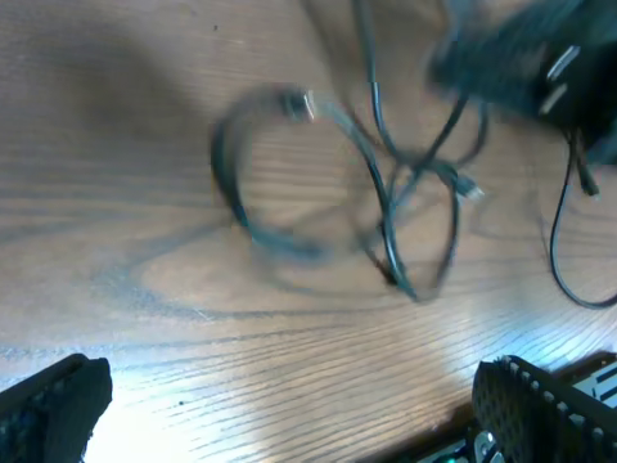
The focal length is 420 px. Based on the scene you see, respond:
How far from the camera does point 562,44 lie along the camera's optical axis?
0.19 meters

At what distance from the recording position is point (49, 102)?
0.786 ft

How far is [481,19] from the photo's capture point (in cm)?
47.0

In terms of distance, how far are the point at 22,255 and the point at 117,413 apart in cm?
10.5

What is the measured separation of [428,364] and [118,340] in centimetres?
25.5

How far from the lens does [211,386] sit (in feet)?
0.88

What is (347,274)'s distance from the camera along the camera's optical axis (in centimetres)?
33.4

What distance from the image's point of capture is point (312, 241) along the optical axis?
32.2 cm

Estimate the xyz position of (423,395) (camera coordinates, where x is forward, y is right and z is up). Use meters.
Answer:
(0.358, 0.098, -0.140)

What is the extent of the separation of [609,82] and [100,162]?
0.27 meters

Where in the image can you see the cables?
(374, 174)

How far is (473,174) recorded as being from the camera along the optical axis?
1.411 ft

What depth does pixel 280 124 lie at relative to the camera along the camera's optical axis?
32.0cm

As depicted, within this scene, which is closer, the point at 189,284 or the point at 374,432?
the point at 189,284

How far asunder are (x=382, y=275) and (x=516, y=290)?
0.596 ft

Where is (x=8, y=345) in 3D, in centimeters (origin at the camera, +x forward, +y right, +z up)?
(21.5, -16.0, -6.1)

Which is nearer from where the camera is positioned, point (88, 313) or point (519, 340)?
point (88, 313)

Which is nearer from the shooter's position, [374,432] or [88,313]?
[88,313]
